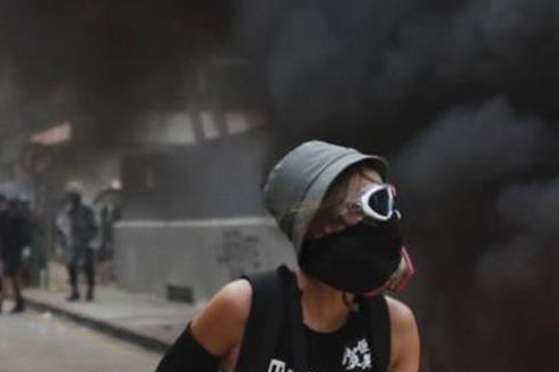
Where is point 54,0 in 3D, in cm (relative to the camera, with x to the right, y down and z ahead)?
(-141, -117, 874)

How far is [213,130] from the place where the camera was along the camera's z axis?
9354 millimetres

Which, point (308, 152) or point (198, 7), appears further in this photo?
point (198, 7)

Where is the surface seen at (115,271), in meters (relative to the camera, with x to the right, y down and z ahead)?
(-1.61, 0.85, 13.63)

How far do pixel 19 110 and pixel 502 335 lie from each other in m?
3.66

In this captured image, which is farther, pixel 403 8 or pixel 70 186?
pixel 70 186

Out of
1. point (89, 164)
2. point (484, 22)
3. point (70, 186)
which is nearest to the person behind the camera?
point (484, 22)

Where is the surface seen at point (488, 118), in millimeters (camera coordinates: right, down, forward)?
(1225, -398, 8069)

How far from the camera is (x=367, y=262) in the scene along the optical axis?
2.31 m

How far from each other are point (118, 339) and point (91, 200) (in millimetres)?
2267

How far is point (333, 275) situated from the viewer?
7.59ft

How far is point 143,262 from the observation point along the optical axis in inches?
477

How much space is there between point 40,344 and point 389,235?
10017 mm

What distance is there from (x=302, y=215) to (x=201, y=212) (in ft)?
27.1

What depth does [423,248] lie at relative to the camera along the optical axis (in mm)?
8328

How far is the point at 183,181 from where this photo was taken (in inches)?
403

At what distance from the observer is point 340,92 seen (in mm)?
8712

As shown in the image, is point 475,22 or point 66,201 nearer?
point 475,22

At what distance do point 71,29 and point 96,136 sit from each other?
3.15ft

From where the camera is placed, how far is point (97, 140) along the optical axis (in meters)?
9.69

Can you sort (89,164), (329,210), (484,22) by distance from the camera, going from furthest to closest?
(89,164), (484,22), (329,210)

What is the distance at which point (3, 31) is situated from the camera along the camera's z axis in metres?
8.59

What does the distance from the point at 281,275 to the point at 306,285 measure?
0.20ft
